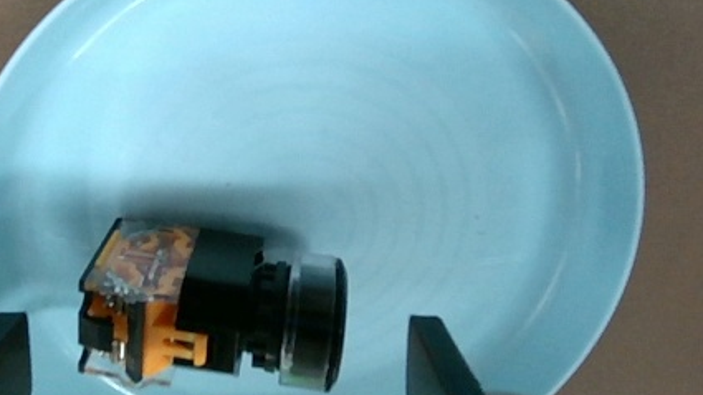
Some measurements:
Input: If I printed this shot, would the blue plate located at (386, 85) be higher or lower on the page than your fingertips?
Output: higher
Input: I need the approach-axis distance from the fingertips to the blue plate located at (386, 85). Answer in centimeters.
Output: about 1.9 cm
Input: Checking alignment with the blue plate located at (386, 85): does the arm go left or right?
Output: right
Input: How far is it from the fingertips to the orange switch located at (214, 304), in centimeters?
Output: about 1.3 cm
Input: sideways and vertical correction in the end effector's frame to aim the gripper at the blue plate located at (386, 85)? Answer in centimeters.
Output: right by 4.6 cm and up by 6.7 cm
